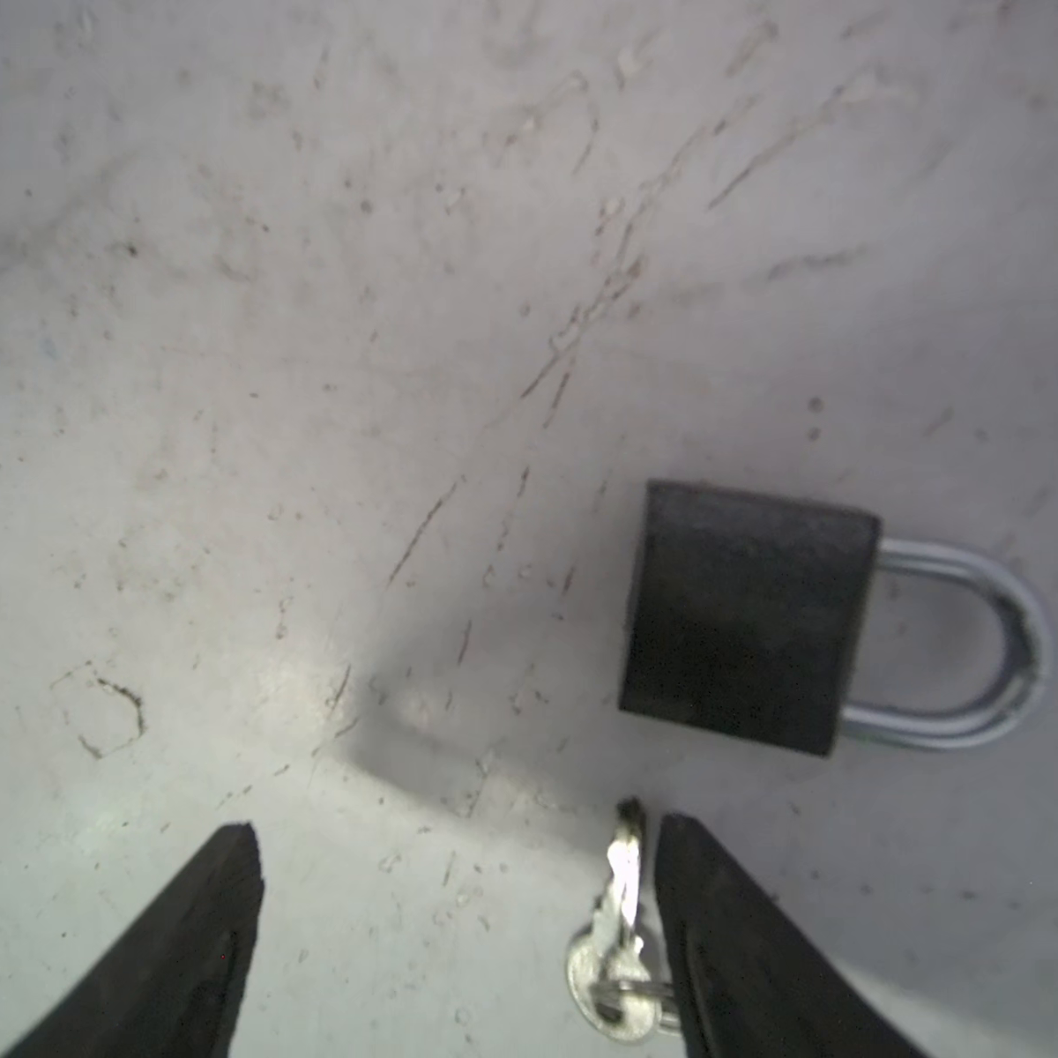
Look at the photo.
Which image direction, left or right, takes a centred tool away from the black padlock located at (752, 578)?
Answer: left
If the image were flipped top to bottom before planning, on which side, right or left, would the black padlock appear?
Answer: right
